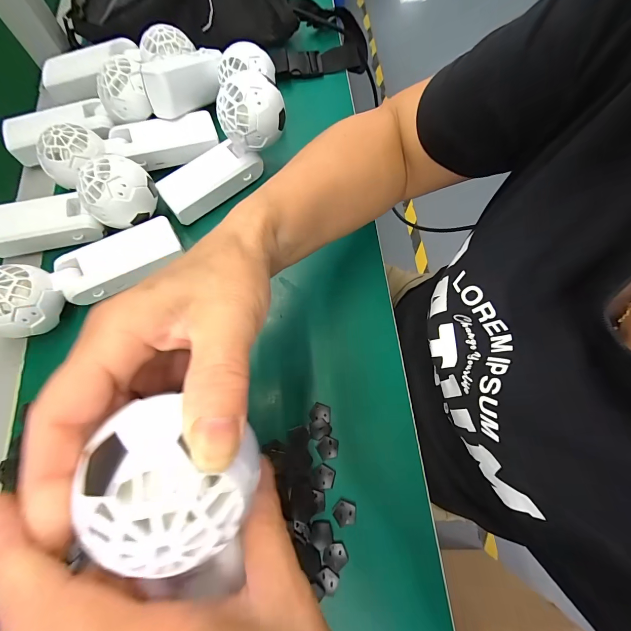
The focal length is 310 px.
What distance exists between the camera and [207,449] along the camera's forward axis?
0.10 m

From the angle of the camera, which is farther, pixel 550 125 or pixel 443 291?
pixel 443 291

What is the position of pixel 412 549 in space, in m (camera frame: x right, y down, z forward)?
(0.075, 0.180, 0.242)

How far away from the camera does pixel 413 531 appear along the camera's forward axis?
246 mm

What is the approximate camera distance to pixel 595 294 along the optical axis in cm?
15.4

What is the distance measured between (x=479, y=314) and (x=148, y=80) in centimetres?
36.7

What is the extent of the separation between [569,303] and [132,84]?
1.370ft

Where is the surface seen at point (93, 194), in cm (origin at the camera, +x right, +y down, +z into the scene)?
(-19.2, -10.5, 27.2)

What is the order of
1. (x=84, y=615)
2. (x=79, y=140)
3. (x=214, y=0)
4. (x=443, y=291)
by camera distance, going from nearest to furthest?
(x=84, y=615)
(x=443, y=291)
(x=79, y=140)
(x=214, y=0)

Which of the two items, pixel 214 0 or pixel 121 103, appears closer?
pixel 121 103

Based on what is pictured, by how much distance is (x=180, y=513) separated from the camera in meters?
0.10

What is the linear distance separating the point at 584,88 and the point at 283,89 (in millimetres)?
354

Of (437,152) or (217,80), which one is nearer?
(437,152)

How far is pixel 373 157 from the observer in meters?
0.23

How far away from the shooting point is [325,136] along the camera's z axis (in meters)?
0.23

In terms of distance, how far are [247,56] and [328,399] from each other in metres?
0.36

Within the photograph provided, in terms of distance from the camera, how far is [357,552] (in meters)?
0.24

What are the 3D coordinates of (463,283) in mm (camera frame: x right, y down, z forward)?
(98, -21, 208)

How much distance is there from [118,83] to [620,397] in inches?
18.08

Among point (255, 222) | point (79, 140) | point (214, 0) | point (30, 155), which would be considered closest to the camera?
point (255, 222)

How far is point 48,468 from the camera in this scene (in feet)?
0.34

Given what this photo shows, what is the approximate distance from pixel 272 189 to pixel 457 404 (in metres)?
0.18

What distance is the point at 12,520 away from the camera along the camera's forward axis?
99 mm
